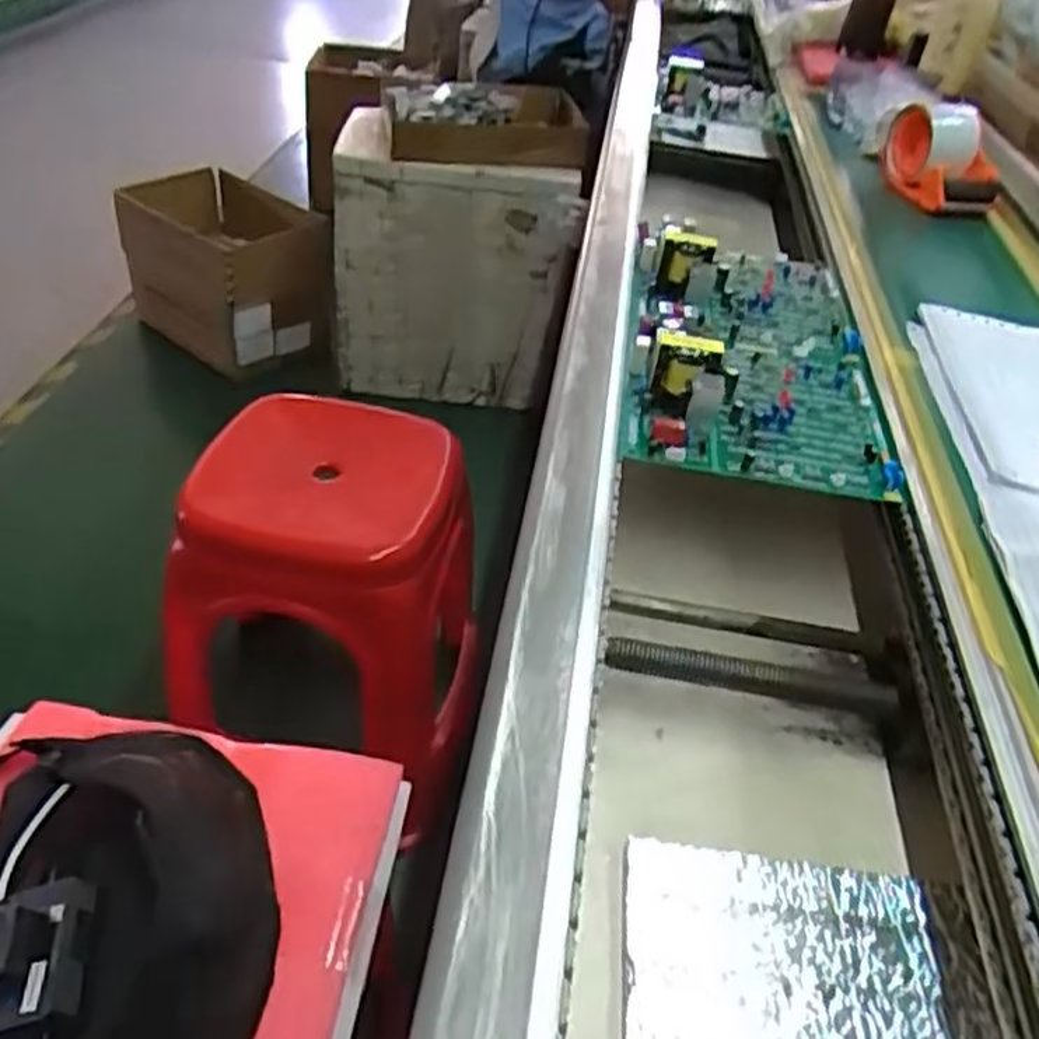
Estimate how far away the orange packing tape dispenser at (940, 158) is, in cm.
97.6
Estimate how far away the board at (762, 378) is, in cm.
68.8
